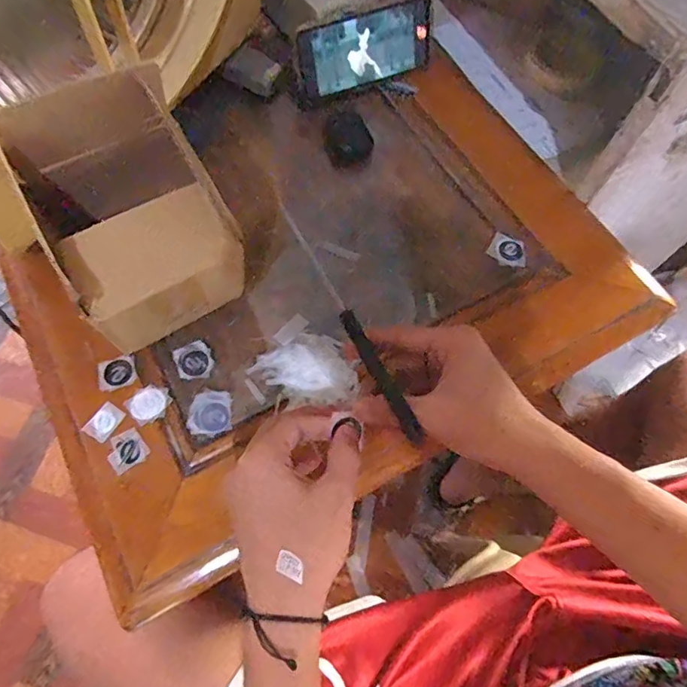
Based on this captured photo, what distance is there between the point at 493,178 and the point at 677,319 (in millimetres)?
832

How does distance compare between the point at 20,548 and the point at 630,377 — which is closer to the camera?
the point at 20,548

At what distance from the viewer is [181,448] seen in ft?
1.419

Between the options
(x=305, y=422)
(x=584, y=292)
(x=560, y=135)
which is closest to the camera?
(x=305, y=422)

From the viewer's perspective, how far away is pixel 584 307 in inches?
20.26

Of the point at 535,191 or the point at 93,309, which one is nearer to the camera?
the point at 93,309

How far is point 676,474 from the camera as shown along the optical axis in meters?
0.530

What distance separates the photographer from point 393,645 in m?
0.448

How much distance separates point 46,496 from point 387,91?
94.0 centimetres

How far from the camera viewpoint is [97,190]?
15.95 inches

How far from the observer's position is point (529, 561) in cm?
50.9

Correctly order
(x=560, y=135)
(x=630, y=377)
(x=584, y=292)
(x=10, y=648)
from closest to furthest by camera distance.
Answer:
(x=584, y=292) < (x=560, y=135) < (x=10, y=648) < (x=630, y=377)

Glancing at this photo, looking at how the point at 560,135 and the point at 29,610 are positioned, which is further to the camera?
the point at 29,610

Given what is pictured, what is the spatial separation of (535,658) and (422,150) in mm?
509

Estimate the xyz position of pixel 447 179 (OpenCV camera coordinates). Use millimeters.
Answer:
(116, -183, 567)

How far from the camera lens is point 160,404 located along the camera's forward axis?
0.445 metres

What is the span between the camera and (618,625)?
16.08 inches

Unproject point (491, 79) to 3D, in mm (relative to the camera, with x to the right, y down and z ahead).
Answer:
(190, -340, 654)

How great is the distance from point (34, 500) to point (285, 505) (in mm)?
892

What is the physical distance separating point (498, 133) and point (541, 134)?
0.209ft

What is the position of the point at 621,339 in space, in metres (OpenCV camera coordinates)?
(0.276, -0.004, 0.512)

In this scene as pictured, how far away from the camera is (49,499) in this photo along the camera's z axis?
3.207 ft

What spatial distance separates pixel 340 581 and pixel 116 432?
0.638 metres
